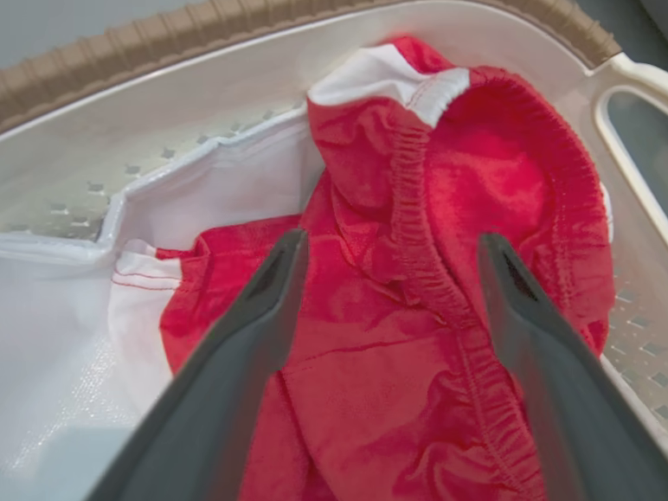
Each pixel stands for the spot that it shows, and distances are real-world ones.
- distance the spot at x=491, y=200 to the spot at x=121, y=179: 123 mm
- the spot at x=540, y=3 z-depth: 127 mm
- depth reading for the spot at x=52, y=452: 170 mm
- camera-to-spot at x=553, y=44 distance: 134 mm
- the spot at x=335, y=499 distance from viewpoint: 178 mm
